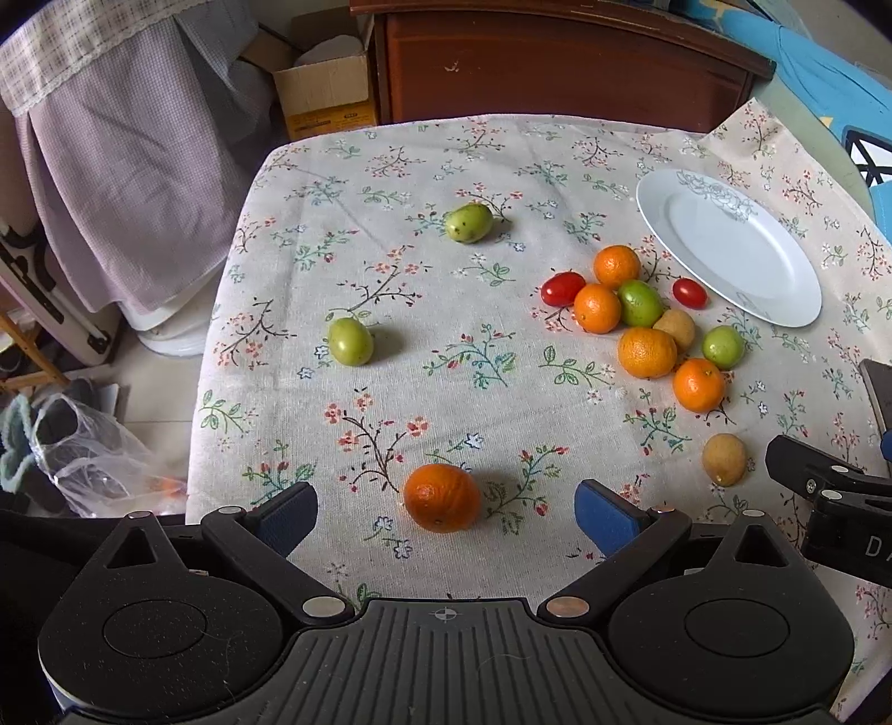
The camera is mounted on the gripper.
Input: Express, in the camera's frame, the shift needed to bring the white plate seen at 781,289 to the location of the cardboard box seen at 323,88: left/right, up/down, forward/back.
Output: 45.3 centimetres to the left, 29.8 centimetres up and 15.0 centimetres forward
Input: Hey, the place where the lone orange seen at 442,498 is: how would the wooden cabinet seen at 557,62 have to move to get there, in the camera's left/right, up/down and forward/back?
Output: 11.6 centimetres to the left, 37.9 centimetres down and 15.7 centimetres back
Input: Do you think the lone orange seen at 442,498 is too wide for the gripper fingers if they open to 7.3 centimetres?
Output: no
